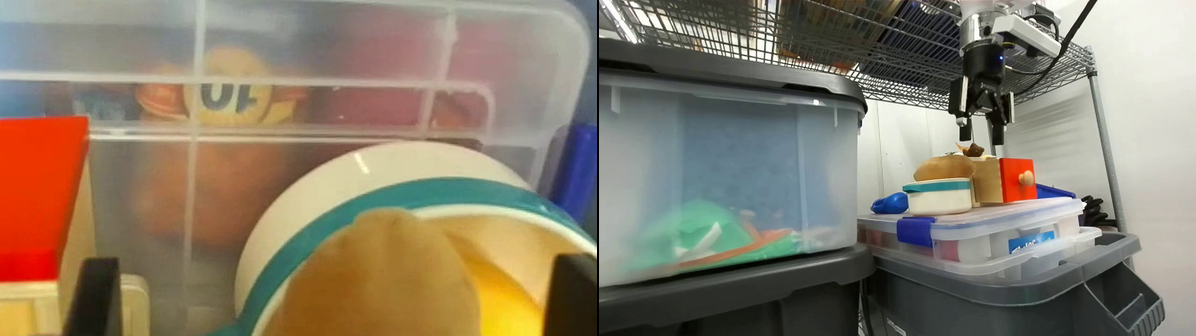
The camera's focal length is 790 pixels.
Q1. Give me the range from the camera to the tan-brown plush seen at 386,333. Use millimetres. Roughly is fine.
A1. 234

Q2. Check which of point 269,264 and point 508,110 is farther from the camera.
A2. point 508,110

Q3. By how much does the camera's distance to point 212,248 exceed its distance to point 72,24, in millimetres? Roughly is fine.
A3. 44

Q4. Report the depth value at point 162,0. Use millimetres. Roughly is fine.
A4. 255

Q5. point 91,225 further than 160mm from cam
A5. yes

